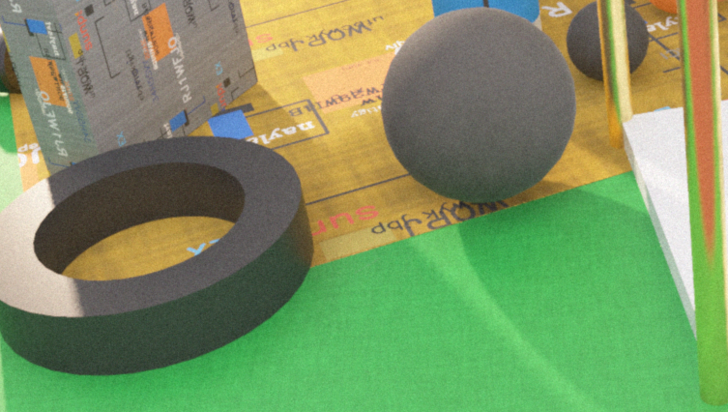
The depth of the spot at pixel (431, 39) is 48cm.
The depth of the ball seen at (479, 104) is 47cm.
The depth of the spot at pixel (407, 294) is 47cm.
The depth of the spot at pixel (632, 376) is 42cm.
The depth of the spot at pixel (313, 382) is 44cm.
